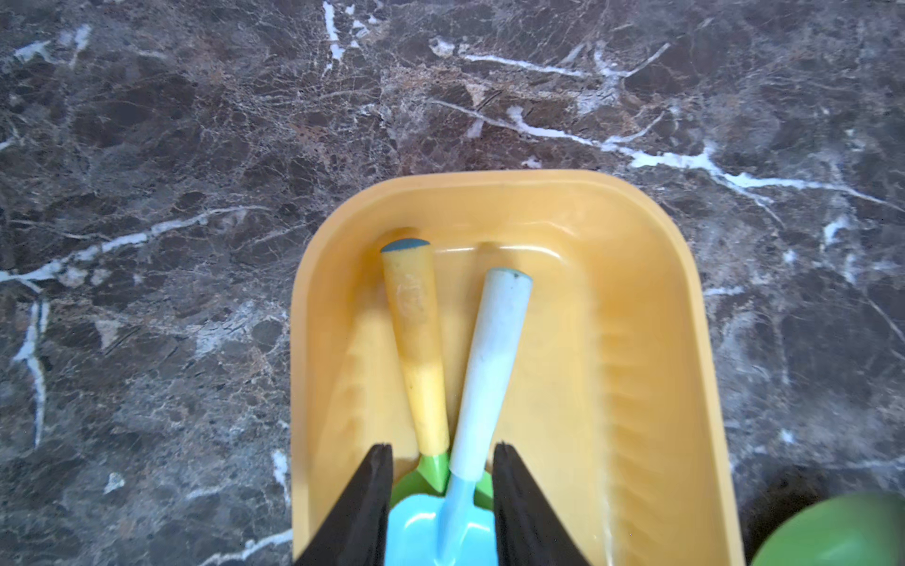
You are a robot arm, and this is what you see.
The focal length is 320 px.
Measured left/right from the fingertips, the storage box at (489, 182) sits 0.019m right.
Measured against the claw, the light-blue shovel at (491, 352) lies right.
From the hand camera's perspective, the storage box at (489, 182) is offset from the gripper centerline by 0.063m up.
The remaining forward travel before the fingers are even with the storage box at (489, 182) is 0.072m.
To reach the green shovel at (415, 333), the hand has to go left.
In this image, the depth of the green shovel at (415, 333) is roughly 0.153m.
Ignoring sideways offset, the light-blue shovel at (491, 352) is ahead of the fingertips along the approach axis by 0.064m.
